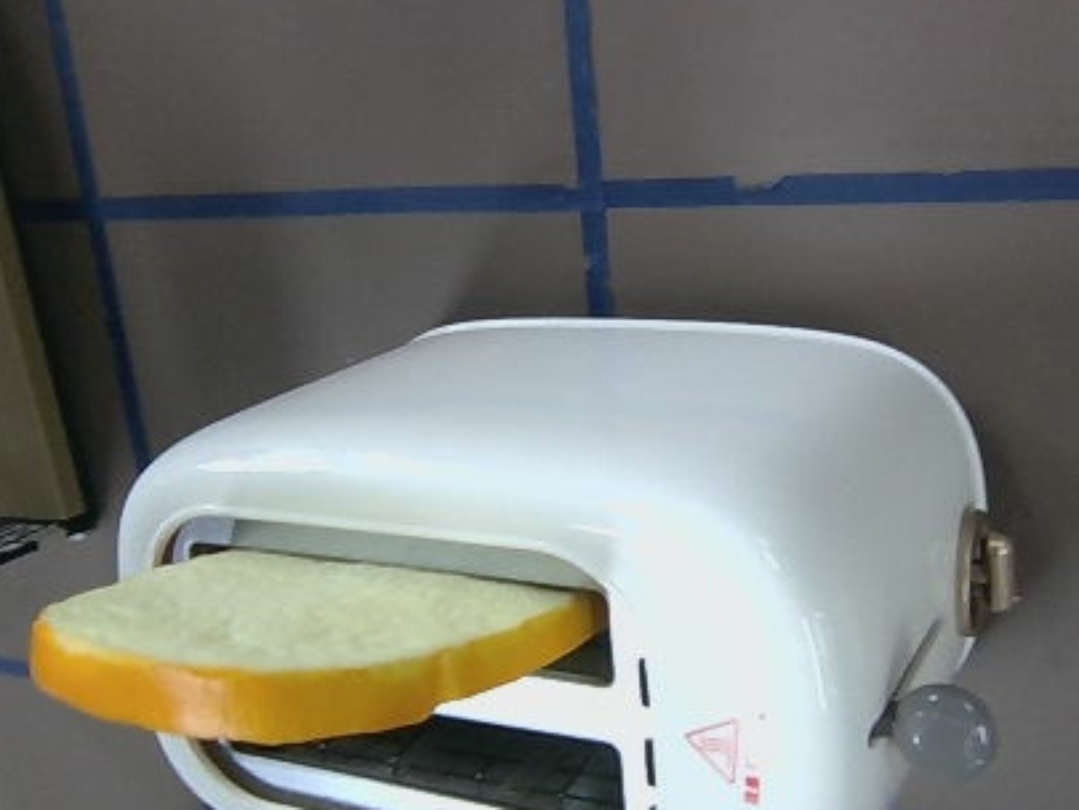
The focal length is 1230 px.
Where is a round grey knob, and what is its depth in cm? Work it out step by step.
Pixel: (941, 726)
Endpoints: (891, 732), (995, 732)
Size in pixels = 995 - 891 = 104 px
True size ≈ 2.4 cm
Distance from the camera = focal length · true size / size in pixels = 1230 · 2.4 / 104 = 28.4 cm
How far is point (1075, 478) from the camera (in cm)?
40.4
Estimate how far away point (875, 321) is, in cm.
41.5
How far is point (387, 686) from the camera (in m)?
0.249
